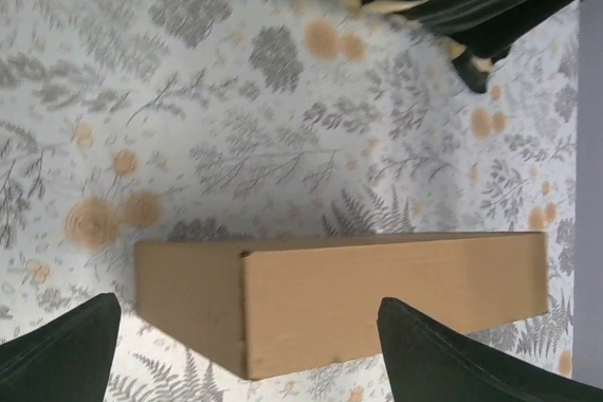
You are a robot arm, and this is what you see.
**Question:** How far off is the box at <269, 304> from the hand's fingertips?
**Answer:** About 2.6 inches from the box at <269, 304>.

